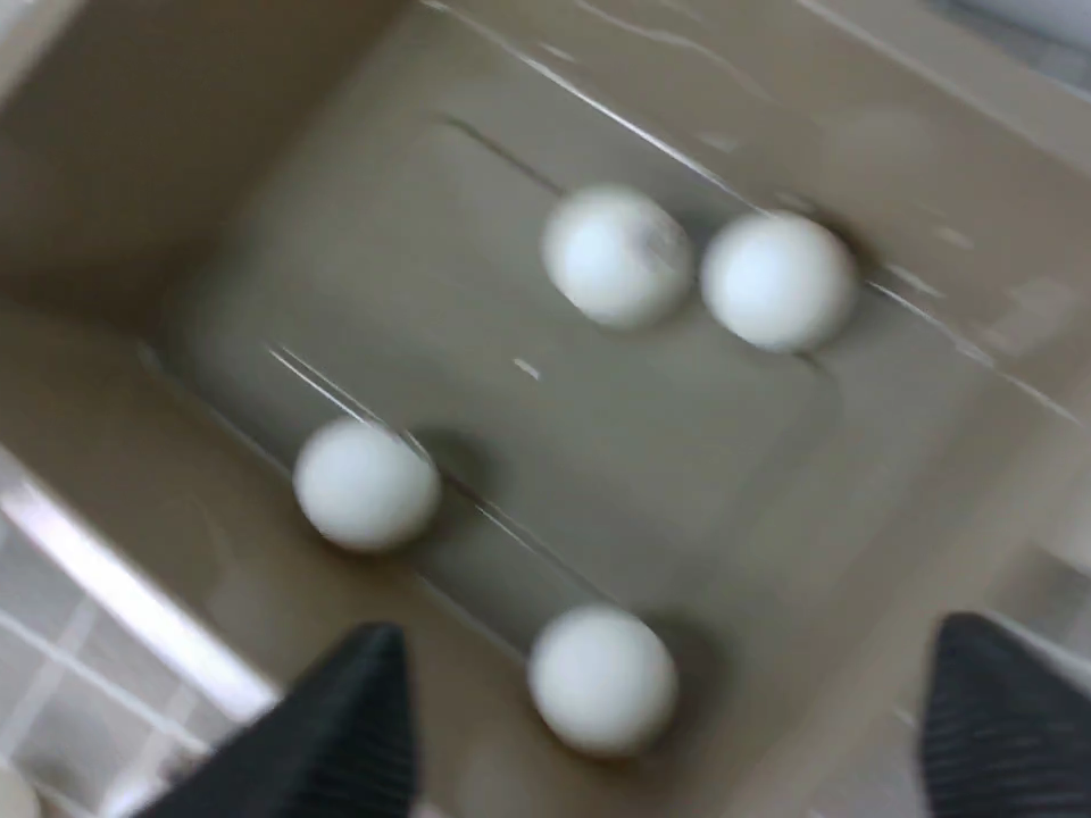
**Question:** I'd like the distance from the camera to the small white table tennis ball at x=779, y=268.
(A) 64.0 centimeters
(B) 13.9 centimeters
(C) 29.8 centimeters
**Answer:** C

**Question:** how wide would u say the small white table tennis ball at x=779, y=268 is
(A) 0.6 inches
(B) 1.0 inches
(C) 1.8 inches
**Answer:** C

